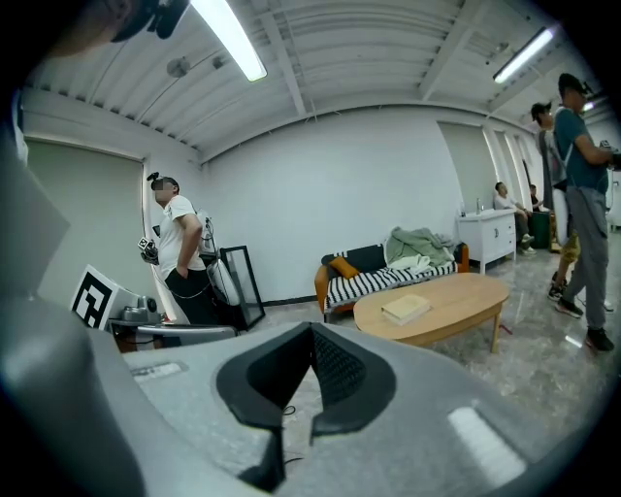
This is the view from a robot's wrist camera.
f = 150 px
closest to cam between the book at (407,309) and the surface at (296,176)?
book at (407,309)
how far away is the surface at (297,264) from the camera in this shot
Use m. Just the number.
2.10
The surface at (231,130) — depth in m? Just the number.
1.84
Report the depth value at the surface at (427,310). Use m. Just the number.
0.63
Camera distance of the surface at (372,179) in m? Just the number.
1.87
